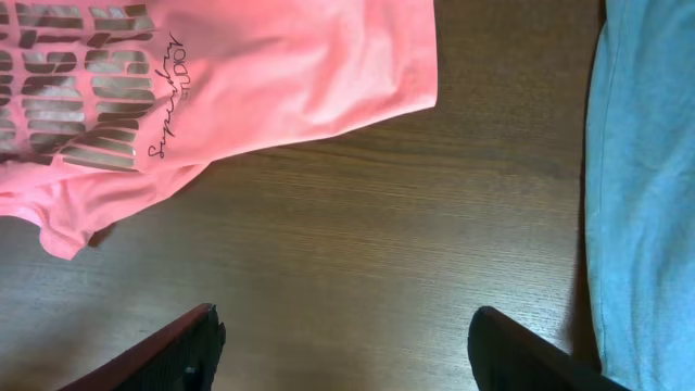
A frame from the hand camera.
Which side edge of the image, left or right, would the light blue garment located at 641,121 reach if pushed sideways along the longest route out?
left
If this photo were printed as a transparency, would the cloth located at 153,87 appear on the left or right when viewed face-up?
left
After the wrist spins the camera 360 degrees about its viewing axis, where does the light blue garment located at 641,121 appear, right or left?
right
